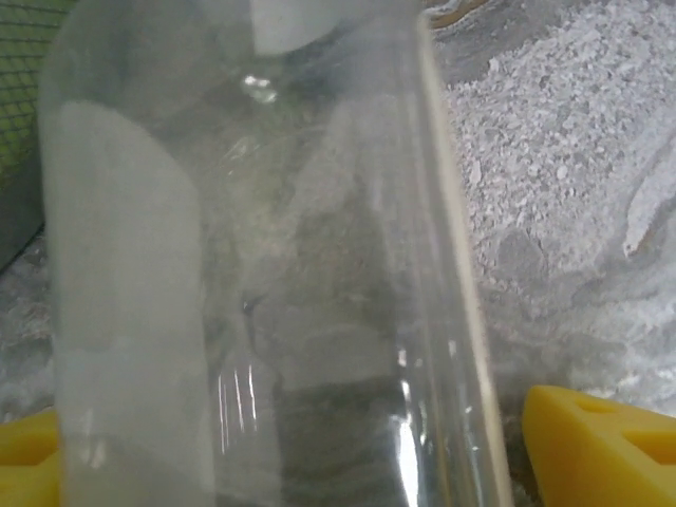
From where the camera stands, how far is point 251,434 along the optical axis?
0.103 m

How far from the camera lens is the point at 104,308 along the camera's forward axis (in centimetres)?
11.4

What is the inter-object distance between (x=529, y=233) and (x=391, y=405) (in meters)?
0.053

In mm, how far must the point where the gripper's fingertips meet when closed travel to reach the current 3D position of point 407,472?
22

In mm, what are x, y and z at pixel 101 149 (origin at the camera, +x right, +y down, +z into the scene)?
(-70, -30, 119)

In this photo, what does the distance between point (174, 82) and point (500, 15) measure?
9.2 cm

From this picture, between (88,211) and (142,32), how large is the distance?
0.185 feet

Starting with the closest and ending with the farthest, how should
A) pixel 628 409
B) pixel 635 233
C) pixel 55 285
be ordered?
pixel 628 409 < pixel 635 233 < pixel 55 285

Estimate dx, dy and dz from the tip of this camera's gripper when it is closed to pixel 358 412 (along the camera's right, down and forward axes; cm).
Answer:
(0.2, 0.3, 0.7)

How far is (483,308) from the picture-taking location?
0.099 m

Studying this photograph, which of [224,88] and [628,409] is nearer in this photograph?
[628,409]

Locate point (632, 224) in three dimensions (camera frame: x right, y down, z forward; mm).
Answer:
(68, -7, 97)

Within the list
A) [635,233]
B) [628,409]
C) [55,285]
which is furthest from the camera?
[55,285]

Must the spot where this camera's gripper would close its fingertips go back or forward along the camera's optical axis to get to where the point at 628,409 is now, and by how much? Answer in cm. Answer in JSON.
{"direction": "back", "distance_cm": 1.7}

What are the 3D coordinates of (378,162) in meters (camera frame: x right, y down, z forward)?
(0.009, -0.024, 0.108)

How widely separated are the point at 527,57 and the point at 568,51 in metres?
0.010

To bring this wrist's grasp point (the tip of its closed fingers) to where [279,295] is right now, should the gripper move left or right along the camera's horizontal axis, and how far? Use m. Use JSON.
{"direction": "left", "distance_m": 0.018}

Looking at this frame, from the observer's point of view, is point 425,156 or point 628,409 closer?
point 628,409

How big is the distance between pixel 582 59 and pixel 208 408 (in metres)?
0.130

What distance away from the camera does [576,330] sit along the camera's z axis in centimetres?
9.6

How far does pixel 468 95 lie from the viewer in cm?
10.7

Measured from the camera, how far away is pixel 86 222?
0.118 metres

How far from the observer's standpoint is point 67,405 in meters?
0.111

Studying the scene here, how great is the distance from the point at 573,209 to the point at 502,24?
0.052 m

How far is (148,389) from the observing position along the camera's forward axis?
0.109 metres

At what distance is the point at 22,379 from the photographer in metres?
0.115

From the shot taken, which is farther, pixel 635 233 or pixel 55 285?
pixel 55 285
